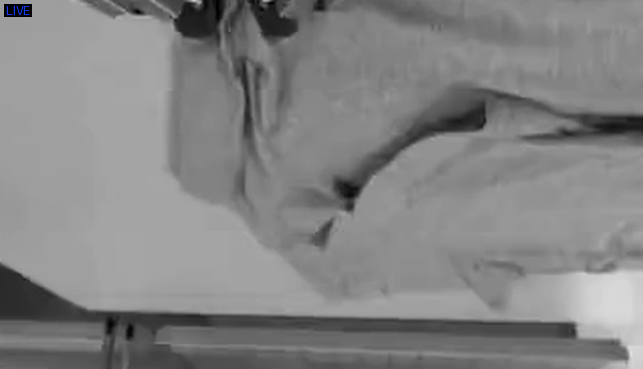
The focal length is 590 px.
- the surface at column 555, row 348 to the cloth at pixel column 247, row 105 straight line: 105.2 centimeters
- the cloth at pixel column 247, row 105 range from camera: 27.9 centimeters
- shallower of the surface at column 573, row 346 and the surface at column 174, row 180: the surface at column 174, row 180
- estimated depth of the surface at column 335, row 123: 28.8 centimeters
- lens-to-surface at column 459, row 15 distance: 22.0 centimeters
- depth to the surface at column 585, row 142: 30.0 centimeters
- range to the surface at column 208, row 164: 33.8 centimeters
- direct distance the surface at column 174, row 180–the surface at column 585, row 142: 23.4 centimeters
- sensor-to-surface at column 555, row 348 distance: 116.1 centimeters
